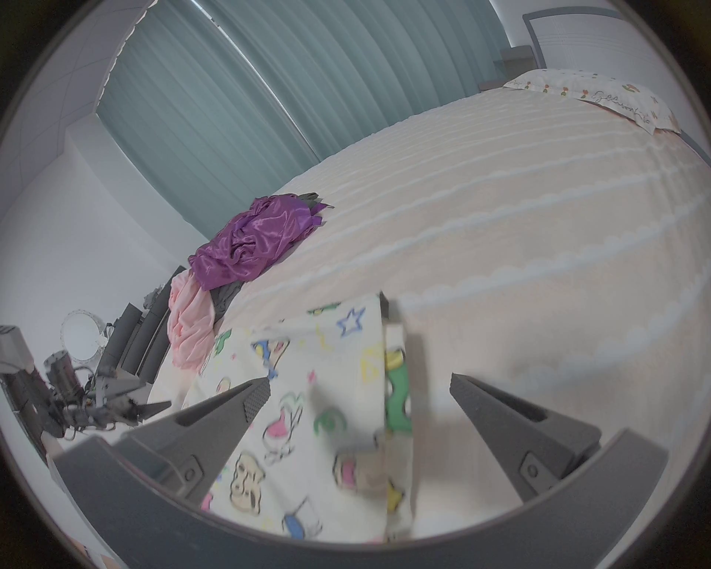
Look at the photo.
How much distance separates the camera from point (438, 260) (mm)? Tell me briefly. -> In this image, the depth of point (438, 260) is roughly 170 millimetres.
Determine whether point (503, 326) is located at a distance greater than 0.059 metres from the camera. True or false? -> true
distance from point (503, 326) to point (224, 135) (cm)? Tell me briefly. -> As the crow flies, point (503, 326) to point (224, 135) is 190.4 centimetres.
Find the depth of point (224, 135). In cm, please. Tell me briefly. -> Point (224, 135) has a depth from the camera of 107.4 centimetres.
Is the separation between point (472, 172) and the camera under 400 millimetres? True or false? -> true
